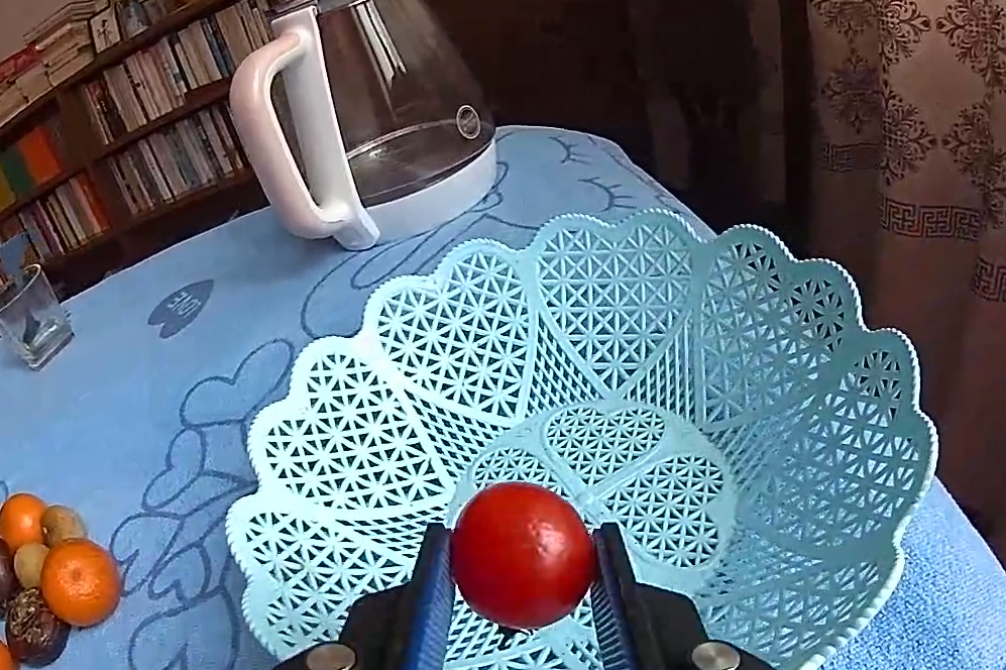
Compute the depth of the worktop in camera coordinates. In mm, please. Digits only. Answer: 352
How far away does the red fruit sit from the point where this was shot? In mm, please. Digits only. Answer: 109
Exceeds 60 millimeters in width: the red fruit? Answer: no
